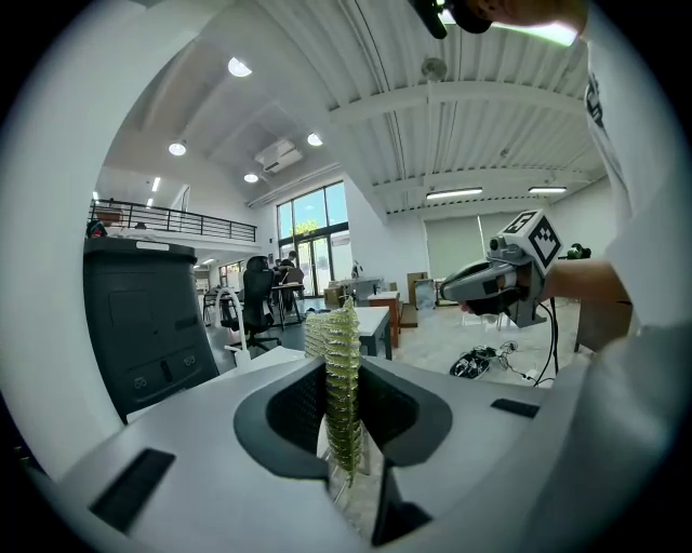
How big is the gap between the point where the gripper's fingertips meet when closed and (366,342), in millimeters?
947

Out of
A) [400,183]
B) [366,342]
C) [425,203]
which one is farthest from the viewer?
[425,203]

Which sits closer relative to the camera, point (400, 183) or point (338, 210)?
point (400, 183)

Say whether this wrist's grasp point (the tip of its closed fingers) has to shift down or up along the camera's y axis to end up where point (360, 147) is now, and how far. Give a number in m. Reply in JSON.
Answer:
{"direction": "up", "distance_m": 1.901}

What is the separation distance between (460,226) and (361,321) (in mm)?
4594

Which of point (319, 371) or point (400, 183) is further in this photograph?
point (400, 183)

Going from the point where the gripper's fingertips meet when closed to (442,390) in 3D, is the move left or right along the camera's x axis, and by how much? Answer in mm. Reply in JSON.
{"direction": "right", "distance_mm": 39}

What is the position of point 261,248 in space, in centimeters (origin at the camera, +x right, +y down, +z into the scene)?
(-359.2, -125.5, 662.1)

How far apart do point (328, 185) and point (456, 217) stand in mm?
4448

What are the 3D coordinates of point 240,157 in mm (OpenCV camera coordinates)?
(-3530, -4152, 4285)

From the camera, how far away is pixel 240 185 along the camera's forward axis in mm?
5603

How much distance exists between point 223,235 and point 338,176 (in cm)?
479.5

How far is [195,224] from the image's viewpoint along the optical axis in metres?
4.17

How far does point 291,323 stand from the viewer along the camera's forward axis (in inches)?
113.49

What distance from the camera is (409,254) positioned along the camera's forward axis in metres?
4.42

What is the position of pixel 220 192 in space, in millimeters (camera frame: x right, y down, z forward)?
(-4573, -3157, 4790)

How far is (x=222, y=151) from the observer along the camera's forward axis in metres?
3.78

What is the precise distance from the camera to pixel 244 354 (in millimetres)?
497

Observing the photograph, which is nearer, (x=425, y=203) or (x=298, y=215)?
(x=425, y=203)

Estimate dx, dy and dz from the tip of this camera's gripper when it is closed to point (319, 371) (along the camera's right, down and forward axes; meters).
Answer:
(-0.023, 0.006, -0.015)

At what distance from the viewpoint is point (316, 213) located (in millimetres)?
5710

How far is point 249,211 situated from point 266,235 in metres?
1.41

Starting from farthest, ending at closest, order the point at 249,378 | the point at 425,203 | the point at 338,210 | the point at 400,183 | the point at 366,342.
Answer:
the point at 338,210, the point at 425,203, the point at 400,183, the point at 366,342, the point at 249,378

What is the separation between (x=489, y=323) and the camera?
90.69 inches

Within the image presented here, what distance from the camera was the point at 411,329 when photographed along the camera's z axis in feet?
9.12

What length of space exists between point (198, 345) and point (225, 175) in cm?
704.6

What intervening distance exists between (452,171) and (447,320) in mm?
2951
